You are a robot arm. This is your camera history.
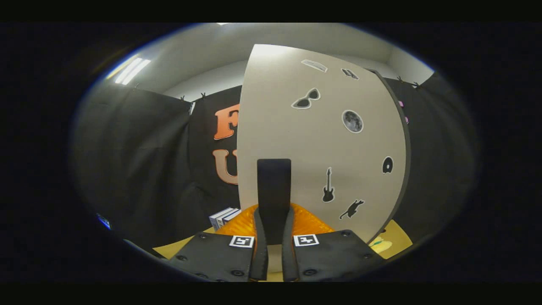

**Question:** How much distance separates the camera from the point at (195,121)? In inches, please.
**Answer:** 44.2 inches, roughly.

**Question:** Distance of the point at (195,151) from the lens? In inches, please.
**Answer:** Roughly 42.1 inches from the viewpoint.

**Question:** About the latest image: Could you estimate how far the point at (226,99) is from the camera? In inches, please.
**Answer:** The depth is 41.3 inches.

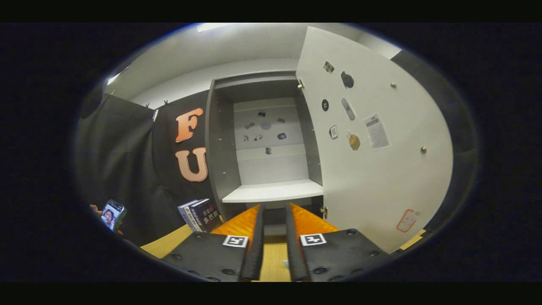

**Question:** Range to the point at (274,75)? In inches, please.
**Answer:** About 21.5 inches.

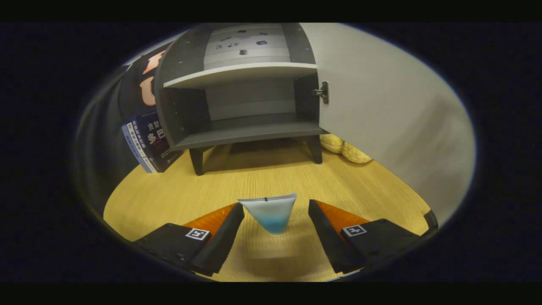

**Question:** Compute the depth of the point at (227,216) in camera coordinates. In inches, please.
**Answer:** Roughly 4.5 inches from the viewpoint.

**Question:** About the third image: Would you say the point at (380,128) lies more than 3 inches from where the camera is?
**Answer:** yep

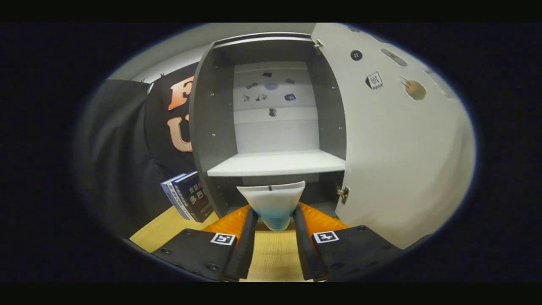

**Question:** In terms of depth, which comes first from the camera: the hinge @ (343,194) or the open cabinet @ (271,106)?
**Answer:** Going with the hinge.

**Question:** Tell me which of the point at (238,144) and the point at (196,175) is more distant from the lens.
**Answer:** Farther: the point at (238,144)

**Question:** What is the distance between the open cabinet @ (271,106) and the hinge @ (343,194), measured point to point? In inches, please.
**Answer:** It's about 20.9 inches.

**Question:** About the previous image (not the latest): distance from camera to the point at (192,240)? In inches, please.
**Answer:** I'd estimate 2.4 inches.

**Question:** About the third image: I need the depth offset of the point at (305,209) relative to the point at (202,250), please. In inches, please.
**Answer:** By about 6.9 inches.

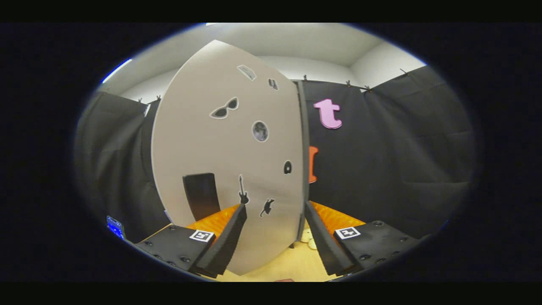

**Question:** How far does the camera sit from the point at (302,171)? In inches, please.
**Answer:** The point at (302,171) sits about 16.2 inches away.

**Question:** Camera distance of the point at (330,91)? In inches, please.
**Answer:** Approximately 36.8 inches.

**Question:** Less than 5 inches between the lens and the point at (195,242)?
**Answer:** yep

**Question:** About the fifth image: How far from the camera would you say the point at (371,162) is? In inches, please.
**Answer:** The camera is 35.4 inches from the point at (371,162).

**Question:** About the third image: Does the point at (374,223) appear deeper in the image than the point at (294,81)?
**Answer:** nope

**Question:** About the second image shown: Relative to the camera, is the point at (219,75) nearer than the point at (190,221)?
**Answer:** nope

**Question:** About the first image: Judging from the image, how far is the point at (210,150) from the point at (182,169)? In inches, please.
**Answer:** About 12.9 inches.

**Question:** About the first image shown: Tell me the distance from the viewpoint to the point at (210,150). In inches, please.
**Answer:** Somewhere near 41.4 inches.

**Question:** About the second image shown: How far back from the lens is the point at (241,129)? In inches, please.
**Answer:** That's 31.7 inches.

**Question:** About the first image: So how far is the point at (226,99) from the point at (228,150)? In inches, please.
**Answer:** Straight line: 20.9 inches.

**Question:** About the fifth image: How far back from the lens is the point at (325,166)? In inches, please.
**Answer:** 36.2 inches, roughly.

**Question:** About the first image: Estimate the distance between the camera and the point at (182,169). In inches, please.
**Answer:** Approximately 39.9 inches.

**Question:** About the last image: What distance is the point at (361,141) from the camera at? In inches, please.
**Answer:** Approximately 36.0 inches.

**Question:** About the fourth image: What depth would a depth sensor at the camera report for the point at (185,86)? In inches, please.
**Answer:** Around 29.2 inches.

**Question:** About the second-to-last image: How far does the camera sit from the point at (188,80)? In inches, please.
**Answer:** I'd estimate 28.8 inches.

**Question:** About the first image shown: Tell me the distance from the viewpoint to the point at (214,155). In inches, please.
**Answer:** Roughly 40.7 inches.

